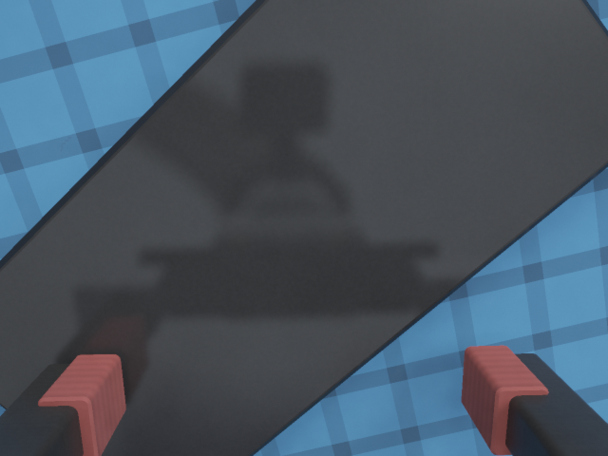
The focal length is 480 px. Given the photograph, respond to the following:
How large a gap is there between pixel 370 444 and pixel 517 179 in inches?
2.91

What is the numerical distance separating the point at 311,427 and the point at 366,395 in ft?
0.053

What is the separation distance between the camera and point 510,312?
4.56 inches

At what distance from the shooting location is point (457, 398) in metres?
0.121

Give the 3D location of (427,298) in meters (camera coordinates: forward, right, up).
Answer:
(0.105, 0.027, -0.015)

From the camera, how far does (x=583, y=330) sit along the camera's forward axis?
0.386 feet

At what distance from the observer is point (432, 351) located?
0.118 metres

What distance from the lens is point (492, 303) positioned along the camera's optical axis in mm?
115

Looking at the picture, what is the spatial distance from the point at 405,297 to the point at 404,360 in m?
0.022

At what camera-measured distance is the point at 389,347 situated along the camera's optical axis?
0.117 meters

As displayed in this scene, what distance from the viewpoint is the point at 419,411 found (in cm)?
12.2

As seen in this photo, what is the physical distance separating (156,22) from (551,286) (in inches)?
4.14

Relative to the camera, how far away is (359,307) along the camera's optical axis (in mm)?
105

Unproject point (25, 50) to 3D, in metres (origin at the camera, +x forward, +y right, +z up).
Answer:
(0.098, -0.057, 0.036)

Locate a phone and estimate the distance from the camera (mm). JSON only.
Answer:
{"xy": [301, 208], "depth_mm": 99}
